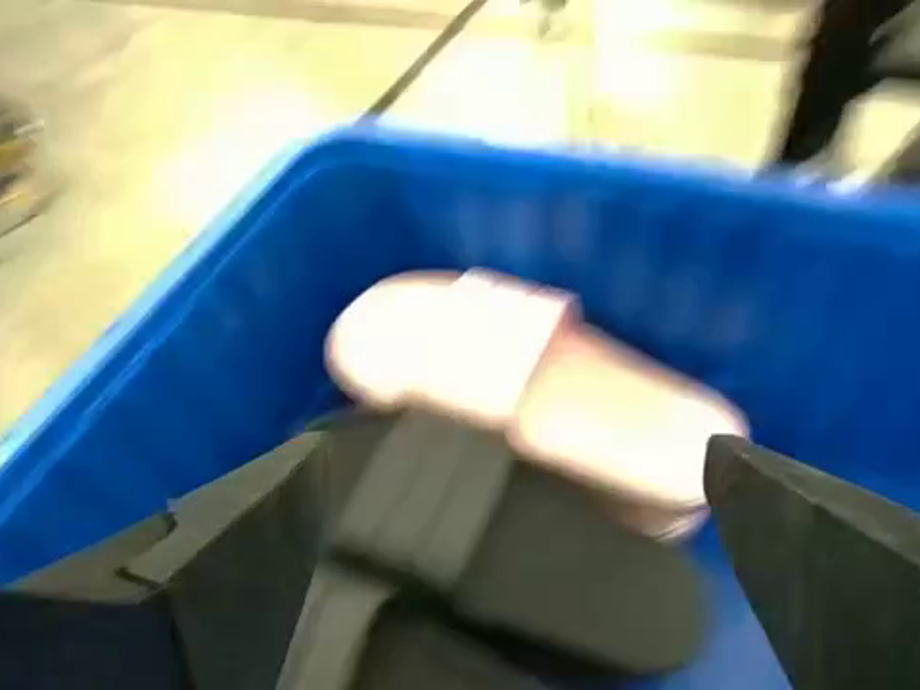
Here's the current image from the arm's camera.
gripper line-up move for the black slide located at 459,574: Left by 1.3 centimeters; down by 15.1 centimeters
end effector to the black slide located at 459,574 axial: 15.2 centimeters
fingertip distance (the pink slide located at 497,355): 23.7 centimeters
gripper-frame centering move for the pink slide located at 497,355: Right by 0.8 centimeters; down by 6.5 centimeters
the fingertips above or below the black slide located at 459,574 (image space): Above
